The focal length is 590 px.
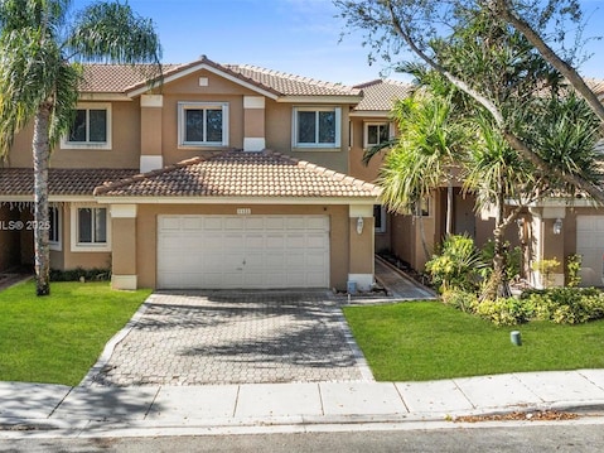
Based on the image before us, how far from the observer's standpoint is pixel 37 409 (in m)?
8.61

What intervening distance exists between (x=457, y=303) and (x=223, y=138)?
9930 millimetres

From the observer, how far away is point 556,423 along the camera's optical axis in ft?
27.4

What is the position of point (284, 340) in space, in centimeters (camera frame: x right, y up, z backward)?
(-38, -245, -1264)

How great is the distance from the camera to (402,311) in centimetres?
1511

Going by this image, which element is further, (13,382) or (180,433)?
(13,382)

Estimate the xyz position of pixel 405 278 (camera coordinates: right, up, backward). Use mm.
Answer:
(3663, -1834, -20875)

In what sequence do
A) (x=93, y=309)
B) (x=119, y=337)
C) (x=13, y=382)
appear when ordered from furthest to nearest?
(x=93, y=309) → (x=119, y=337) → (x=13, y=382)

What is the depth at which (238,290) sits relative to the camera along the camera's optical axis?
59.9ft

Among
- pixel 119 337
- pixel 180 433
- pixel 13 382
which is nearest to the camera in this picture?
pixel 180 433

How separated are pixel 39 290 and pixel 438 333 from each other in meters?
11.0

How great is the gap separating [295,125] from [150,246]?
22.4 ft

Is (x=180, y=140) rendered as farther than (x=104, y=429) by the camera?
Yes

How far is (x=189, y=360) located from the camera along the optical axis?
1119 cm

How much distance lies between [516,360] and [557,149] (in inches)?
189

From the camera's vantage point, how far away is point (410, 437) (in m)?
7.87

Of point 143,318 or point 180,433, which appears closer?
point 180,433

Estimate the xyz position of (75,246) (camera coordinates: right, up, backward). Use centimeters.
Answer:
(-788, -70, -2023)

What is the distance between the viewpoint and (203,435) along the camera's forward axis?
7.90 m

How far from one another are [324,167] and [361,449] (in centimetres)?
1465

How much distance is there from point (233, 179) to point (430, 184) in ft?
19.6

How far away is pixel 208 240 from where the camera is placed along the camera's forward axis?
1830 cm

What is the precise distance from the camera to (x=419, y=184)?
15482 mm
